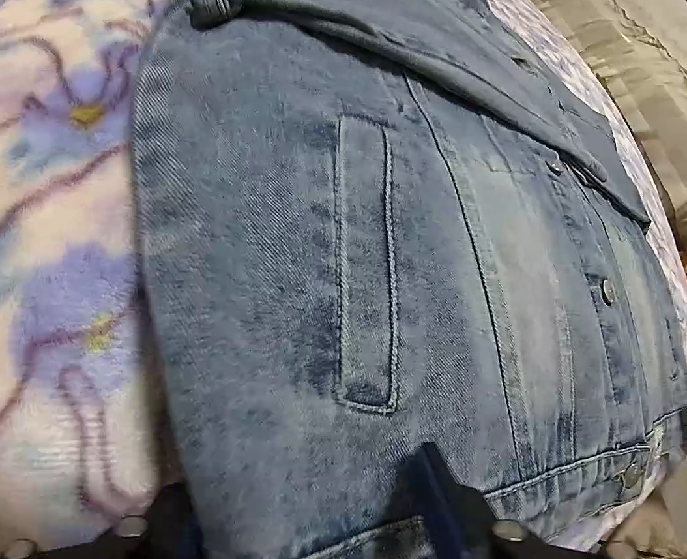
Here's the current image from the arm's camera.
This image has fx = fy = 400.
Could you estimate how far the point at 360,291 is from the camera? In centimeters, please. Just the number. 12.8
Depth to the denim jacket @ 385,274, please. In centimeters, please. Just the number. 13.8
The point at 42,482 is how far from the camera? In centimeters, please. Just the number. 6.6
